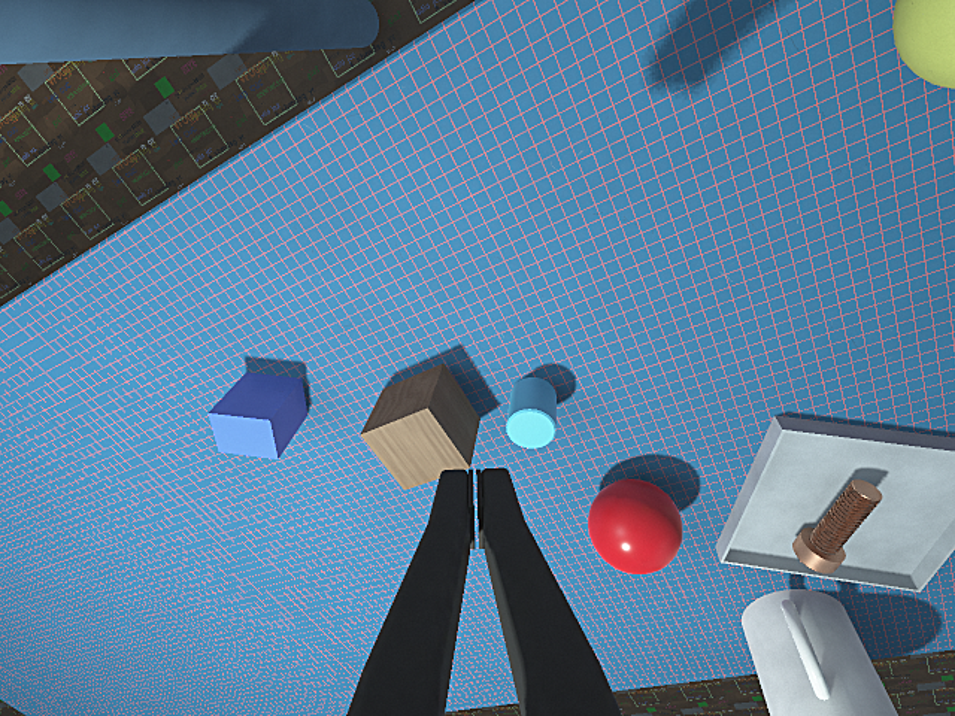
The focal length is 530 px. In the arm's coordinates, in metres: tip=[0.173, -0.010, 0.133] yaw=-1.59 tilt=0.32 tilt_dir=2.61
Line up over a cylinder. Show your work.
Cylinder: pixel (531, 413)
Where the gripper would land: (517, 258)
Offset right in the picture: about 0.014 m
Offset up in the picture: about -0.091 m
Picture right, in the arm's axes = (cos(yaw), sin(yaw)) = (cos(-1.59), sin(-1.59)) = (-0.019, -1.000)
Picture up, in the arm's axes = (-sin(yaw), cos(yaw)) = (1.000, -0.019)
Move = offset right * picture right + offset up * picture up = 0.014 * (-0.019, -1.000) + (-0.091) * (1.000, -0.019) = (-0.091, -0.012) m
New position = tip + move = (0.173, -0.010) + (-0.091, -0.012) = (0.082, -0.022) m
Length of the move = sqrt((-0.091)^2 + (-0.012)^2) = 0.092 m
Lined up already (within 0.02 m)? 0.092 >= 0.02, so no
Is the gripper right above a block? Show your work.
Block: pixel (423, 427)
Where the gripper would land: (517, 258)
Offset right in the picture: about -0.055 m
Offset up in the picture: about -0.096 m
Picture right, in the arm's axes = (cos(yaw), sin(yaw)) = (cos(-1.59), sin(-1.59)) = (-0.019, -1.000)
Picture up, in the arm's axes = (-sin(yaw), cos(yaw)) = (1.000, -0.019)
Move = offset right * picture right + offset up * picture up = -0.055 * (-0.019, -1.000) + (-0.096) * (1.000, -0.019) = (-0.095, 0.057) m
New position = tip + move = (0.173, -0.010) + (-0.095, 0.057) = (0.078, 0.047) m
Length of the move = sqrt((-0.095)^2 + 0.057^2) = 0.111 m
Lined up (within 0.02 m)? 0.111 >= 0.02, so no
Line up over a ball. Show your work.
Ball: pixel (634, 527)
Where the gripper would land: (517, 258)
Offset right in the picture: about 0.085 m
Offset up in the picture: about -0.168 m
Picture right, in the arm's axes = (cos(yaw), sin(yaw)) = (cos(-1.59), sin(-1.59)) = (-0.019, -1.000)
Picture up, in the arm's axes = (-sin(yaw), cos(yaw)) = (1.000, -0.019)
Move = offset right * picture right + offset up * picture up = 0.085 * (-0.019, -1.000) + (-0.168) * (1.000, -0.019) = (-0.170, -0.082) m
New position = tip + move = (0.173, -0.010) + (-0.170, -0.082) = (0.003, -0.092) m
Length of the move = sqrt((-0.170)^2 + (-0.082)^2) = 0.189 m
Lined up already (within 0.02 m)? 0.189 >= 0.02, so no
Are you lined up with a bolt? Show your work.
Bolt: pixel (836, 528)
Where the gripper would land: (517, 258)
Offset right in the picture: about 0.231 m
Offset up in the picture: about -0.188 m
Picture right, in the arm's axes = (cos(yaw), sin(yaw)) = (cos(-1.59), sin(-1.59)) = (-0.019, -1.000)
Picture up, in the arm's axes = (-sin(yaw), cos(yaw)) = (1.000, -0.019)
Move = offset right * picture right + offset up * picture up = 0.231 * (-0.019, -1.000) + (-0.188) * (1.000, -0.019) = (-0.192, -0.227) m
New position = tip + move = (0.173, -0.010) + (-0.192, -0.227) = (-0.019, -0.237) m
Length of the move = sqrt((-0.192)^2 + (-0.227)^2) = 0.297 m
Lined up (within 0.02 m)? 0.297 >= 0.02, so no
